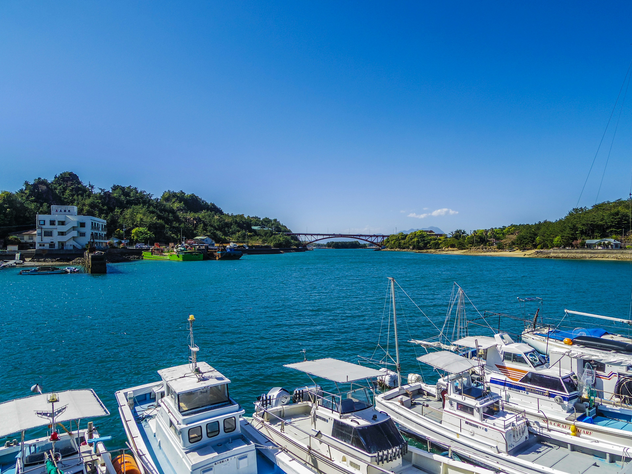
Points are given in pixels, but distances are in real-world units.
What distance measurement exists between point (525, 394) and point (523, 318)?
20.1 m

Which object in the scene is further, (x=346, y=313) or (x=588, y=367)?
(x=346, y=313)

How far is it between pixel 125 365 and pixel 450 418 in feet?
62.9

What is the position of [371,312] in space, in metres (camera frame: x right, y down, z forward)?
(5.85, 8.01, 37.56)

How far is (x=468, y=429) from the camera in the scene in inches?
496

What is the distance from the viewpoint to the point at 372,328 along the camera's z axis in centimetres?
3139

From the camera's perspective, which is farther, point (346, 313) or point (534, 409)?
point (346, 313)

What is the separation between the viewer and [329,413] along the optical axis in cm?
1164

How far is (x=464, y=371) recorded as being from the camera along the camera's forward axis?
44.8ft

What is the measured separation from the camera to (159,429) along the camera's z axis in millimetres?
11281

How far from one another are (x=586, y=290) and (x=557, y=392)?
45.9 meters

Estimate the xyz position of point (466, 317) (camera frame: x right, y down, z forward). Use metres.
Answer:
(14.15, 7.60, 33.38)

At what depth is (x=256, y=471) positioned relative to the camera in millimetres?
9828

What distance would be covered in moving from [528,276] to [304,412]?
2567 inches

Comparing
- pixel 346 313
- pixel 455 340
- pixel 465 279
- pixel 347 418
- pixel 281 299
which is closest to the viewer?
pixel 347 418

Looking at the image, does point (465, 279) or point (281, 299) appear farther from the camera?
point (465, 279)

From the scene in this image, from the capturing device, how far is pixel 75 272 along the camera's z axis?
2844 inches

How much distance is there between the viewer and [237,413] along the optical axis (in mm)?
10312

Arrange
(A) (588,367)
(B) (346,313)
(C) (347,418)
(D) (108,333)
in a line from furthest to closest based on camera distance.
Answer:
(B) (346,313) → (D) (108,333) → (A) (588,367) → (C) (347,418)

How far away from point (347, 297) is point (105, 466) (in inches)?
1517

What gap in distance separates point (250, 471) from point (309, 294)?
3977cm

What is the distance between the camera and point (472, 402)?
12711 millimetres

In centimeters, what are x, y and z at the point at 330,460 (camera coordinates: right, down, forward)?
(44, 664, 1057)
